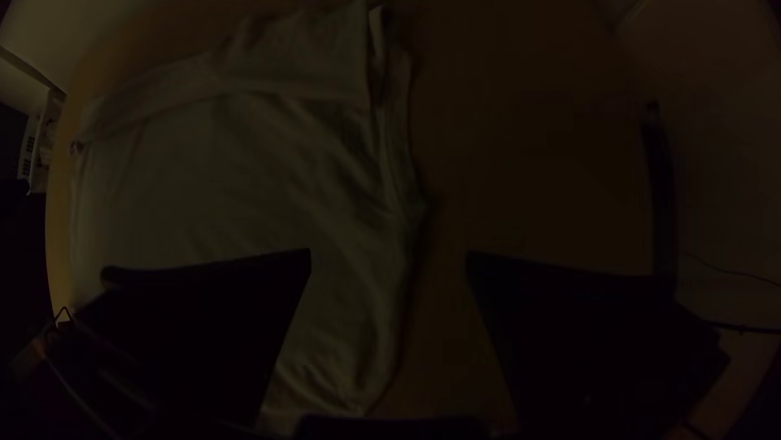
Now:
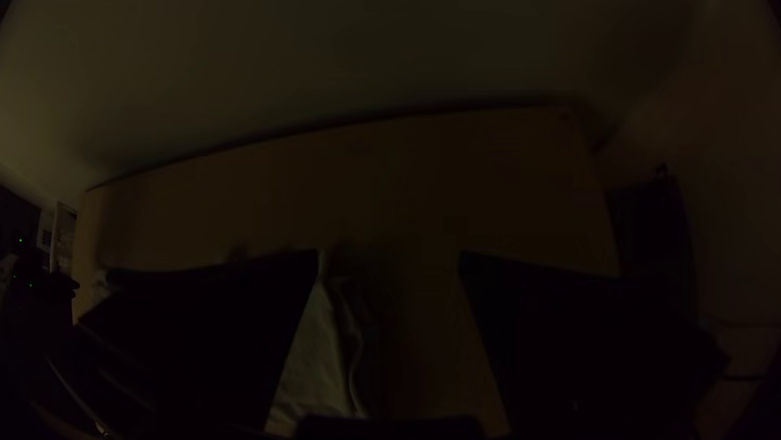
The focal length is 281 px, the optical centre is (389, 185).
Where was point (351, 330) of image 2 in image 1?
[383, 57]
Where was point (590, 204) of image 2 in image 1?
[591, 24]
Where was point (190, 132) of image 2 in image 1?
out of view
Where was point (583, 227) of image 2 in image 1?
[588, 35]
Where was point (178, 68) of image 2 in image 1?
out of view
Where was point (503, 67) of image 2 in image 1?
out of view
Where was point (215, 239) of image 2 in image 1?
[243, 14]
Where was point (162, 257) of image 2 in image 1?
[172, 51]
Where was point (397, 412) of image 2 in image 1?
[429, 156]
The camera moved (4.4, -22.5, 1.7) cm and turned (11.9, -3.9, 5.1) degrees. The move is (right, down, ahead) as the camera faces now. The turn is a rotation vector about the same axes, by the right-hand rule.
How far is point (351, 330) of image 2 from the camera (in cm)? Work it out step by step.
Match in image 1: (383, 57)
Lens distortion: too large to triangulate
Depth ~ 26.6 cm
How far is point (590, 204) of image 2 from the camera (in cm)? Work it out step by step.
Match in image 1: (591, 24)
Lens distortion: too large to triangulate
Depth ~ 28.3 cm
